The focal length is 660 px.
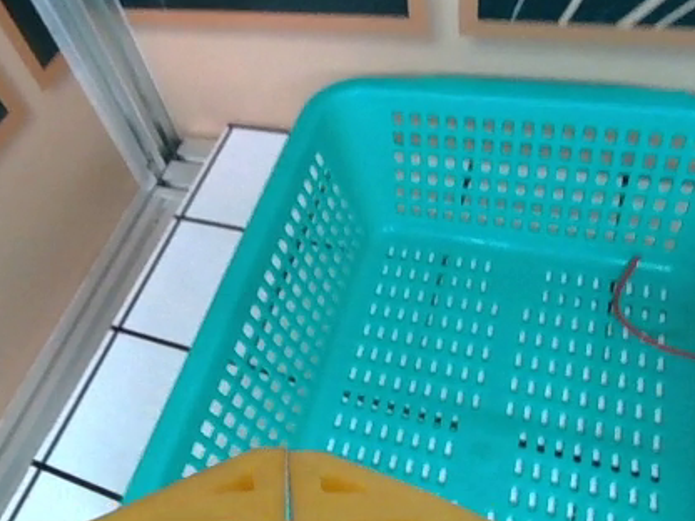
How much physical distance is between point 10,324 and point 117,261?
9.2 centimetres

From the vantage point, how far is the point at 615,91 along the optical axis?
36.1 cm

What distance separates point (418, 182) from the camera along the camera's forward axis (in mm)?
424

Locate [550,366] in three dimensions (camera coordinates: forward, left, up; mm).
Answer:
(391, -114, -60)

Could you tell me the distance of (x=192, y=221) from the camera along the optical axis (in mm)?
490

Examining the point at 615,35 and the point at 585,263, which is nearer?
the point at 615,35

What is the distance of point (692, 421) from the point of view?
35.7 cm

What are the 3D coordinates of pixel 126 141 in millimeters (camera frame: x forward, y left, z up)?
(542, 188, 101)

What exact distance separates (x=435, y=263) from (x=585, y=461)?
0.14m

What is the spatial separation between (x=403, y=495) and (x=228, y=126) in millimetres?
500

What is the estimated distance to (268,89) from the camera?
499 mm

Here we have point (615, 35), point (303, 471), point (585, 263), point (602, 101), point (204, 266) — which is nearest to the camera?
point (303, 471)

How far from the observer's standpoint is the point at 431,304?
41.9 cm

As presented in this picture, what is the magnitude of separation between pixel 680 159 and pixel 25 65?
413mm

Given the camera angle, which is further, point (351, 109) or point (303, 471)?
point (351, 109)

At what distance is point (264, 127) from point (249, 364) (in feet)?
0.86

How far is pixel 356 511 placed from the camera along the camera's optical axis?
7.4 cm

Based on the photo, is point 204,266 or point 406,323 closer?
point 406,323

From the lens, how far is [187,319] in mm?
441

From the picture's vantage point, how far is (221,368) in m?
0.31

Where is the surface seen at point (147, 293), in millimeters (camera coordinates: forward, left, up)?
(458, 142, -23)

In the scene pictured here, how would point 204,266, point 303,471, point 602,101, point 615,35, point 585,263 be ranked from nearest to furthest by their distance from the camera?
point 303,471 → point 602,101 → point 615,35 → point 585,263 → point 204,266

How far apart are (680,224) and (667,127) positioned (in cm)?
6.5
